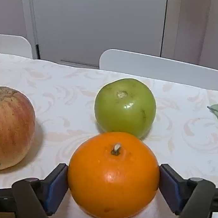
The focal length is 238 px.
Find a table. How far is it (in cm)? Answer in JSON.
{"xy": [172, 120], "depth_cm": 23.4}
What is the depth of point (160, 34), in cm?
109.7
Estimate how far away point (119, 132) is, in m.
0.144
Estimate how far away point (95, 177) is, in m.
0.120
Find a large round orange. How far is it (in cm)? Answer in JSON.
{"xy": [113, 176], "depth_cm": 11.9}
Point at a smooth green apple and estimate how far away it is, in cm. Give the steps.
Location: (125, 107)
Opposite edges: (94, 100), (155, 113)
Apparent size = √((155 − 94)² + (113 − 100)²) = 62 px
Physical size ≈ 5.2 cm
Distance from the camera = focal length × physical size / apparent size = 238 × 5.2 / 62 = 20.0 cm
